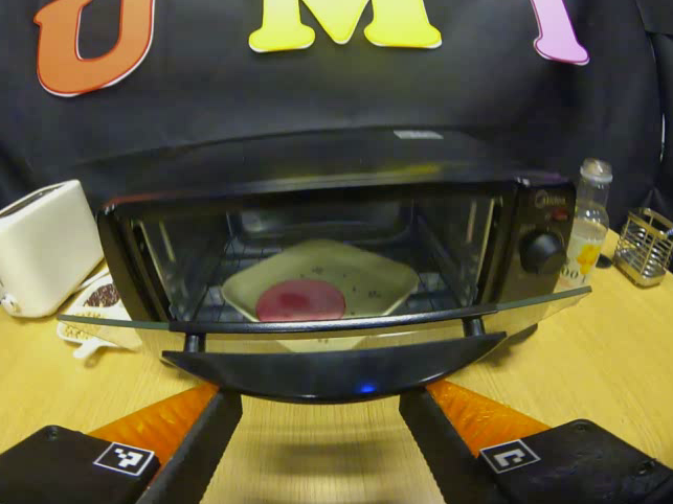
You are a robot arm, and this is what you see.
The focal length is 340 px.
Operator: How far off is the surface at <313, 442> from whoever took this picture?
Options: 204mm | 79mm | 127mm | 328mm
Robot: 204mm
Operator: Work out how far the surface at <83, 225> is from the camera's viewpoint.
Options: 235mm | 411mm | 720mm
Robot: 411mm
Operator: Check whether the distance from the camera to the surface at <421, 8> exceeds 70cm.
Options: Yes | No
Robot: No
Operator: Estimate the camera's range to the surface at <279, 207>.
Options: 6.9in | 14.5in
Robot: 6.9in
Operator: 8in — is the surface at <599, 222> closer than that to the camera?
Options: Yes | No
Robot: No
